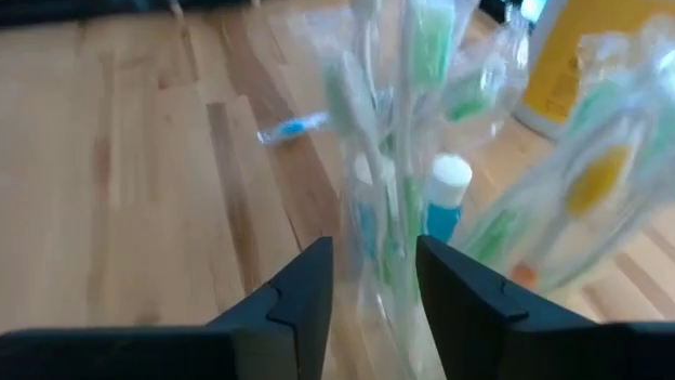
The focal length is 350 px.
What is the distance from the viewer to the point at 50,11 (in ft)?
1.42

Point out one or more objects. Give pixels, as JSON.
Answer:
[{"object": "holder", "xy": [394, 210]}]

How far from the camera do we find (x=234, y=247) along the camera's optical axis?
10.17 inches

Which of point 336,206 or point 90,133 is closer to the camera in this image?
point 336,206

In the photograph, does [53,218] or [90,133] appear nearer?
[53,218]

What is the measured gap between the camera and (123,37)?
42.6 centimetres

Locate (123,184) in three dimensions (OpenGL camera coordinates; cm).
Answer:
(-17.6, 0.5, -29.1)

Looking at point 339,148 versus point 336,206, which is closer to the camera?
point 336,206

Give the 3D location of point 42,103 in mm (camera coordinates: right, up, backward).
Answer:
(-291, 85, -350)

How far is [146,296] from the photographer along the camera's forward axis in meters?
0.23

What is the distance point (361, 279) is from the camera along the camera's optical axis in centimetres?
24.4

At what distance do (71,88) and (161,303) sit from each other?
0.27 metres

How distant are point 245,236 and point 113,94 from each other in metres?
0.23

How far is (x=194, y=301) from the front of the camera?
233 mm

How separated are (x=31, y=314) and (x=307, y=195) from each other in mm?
196

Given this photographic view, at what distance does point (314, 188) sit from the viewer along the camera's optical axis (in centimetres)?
29.3

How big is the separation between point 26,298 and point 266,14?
1.311 ft

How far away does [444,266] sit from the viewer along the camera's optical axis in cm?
8.2
